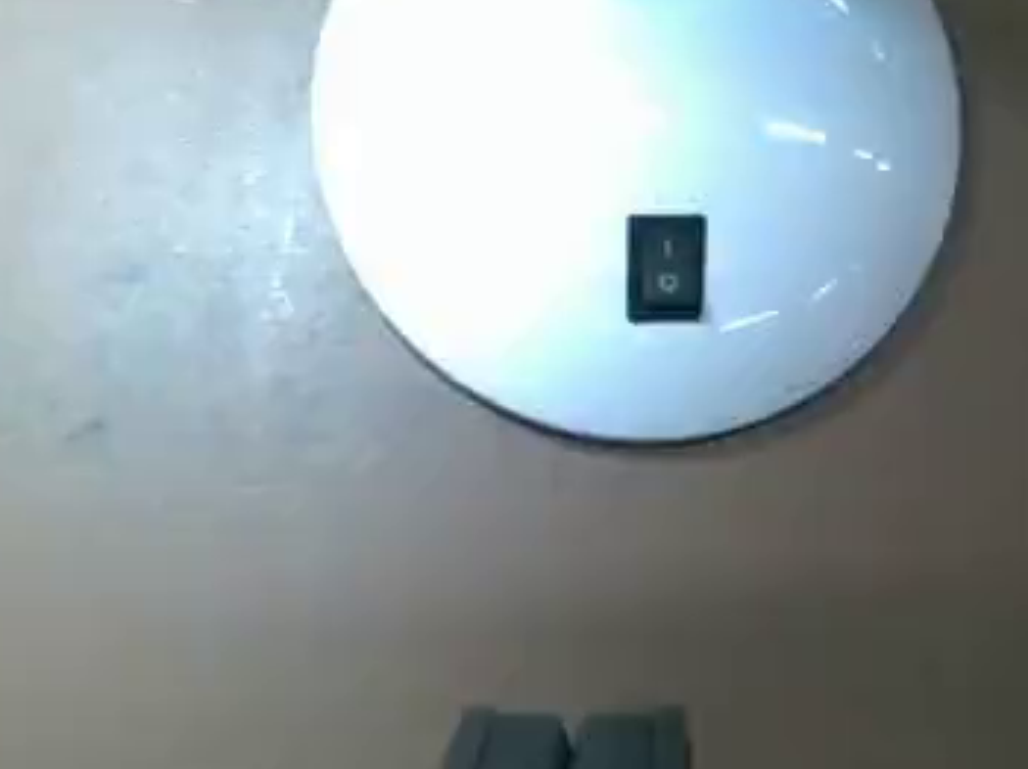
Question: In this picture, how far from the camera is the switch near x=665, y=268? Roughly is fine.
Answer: approximately 22 cm

